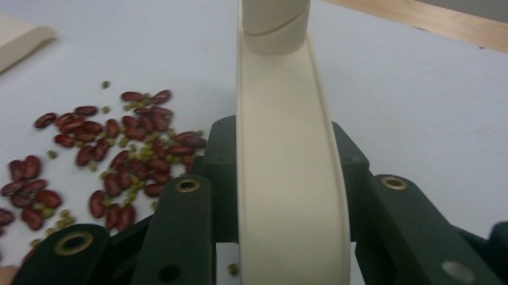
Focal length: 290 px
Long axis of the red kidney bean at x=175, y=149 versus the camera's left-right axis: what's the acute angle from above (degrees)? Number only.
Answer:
4
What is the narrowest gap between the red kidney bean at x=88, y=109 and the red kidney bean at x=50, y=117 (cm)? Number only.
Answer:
1.2
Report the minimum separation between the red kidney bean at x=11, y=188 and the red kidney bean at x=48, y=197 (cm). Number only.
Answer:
1.2
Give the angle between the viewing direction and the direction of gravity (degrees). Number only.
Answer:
37
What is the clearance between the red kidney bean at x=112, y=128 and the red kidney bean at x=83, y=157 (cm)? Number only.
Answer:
1.2
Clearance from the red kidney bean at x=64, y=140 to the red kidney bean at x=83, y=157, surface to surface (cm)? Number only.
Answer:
0.9
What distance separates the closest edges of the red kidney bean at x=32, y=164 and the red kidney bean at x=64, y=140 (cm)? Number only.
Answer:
1.4
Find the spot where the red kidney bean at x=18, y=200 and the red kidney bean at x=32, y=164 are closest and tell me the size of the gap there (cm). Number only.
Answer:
1.0
